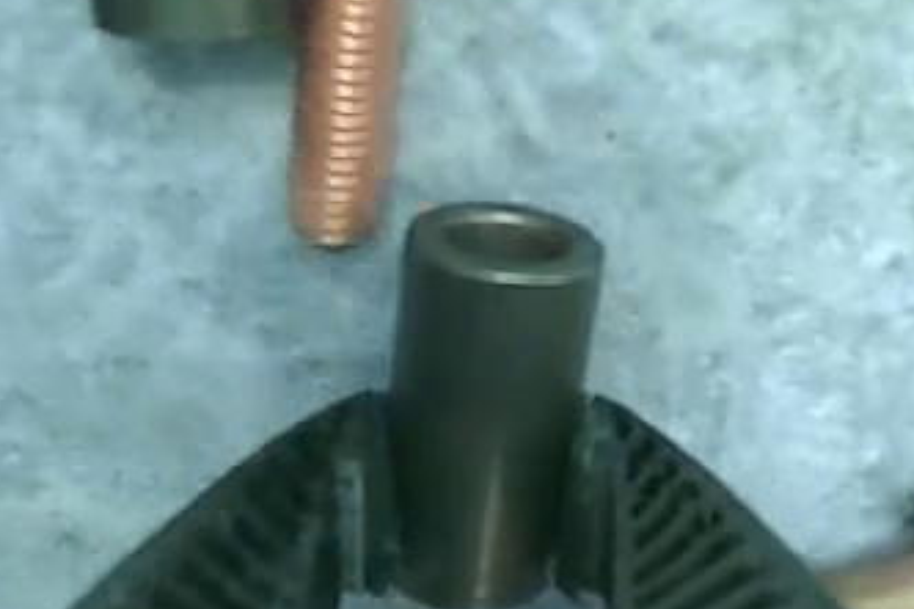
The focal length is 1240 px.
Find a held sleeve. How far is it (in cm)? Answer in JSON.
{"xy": [499, 326], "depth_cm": 10.4}
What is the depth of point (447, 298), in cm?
10.5
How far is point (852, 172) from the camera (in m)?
0.122
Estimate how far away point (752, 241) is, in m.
0.125
